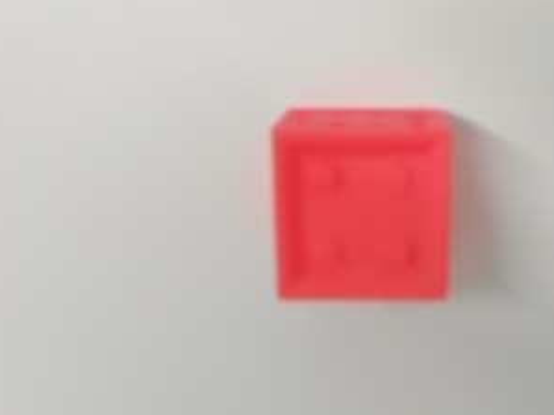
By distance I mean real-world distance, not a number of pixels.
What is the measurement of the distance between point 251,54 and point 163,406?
0.433ft

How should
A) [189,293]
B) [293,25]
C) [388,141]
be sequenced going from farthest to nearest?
[189,293] > [293,25] > [388,141]

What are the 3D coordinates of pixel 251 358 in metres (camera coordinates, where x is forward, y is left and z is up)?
(0.343, 0.010, -0.055)

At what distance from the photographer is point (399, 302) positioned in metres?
0.333

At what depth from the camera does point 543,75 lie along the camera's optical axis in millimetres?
313

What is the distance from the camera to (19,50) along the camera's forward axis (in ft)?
1.085

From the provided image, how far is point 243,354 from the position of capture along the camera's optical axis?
1.125 feet

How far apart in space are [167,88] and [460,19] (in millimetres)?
100

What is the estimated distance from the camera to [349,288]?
285 millimetres

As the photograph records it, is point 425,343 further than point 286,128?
Yes

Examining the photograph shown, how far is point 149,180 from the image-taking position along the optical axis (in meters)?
0.334

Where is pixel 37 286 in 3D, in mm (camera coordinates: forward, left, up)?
(346, 84, -29)

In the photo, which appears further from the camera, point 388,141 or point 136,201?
point 136,201

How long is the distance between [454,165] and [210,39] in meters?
0.092

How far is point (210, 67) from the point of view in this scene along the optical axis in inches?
12.78

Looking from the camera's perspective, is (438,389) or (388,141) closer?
(388,141)

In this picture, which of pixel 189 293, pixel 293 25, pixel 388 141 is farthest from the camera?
pixel 189 293

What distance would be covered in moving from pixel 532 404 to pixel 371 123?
126mm

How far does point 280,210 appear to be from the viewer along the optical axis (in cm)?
28.1

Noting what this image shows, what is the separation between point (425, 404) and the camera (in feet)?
1.112

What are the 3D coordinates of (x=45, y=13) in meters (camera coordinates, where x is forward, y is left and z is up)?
(0.327, 0.075, 0.063)

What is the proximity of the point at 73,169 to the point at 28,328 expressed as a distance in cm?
6.1

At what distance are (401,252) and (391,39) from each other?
0.077 meters
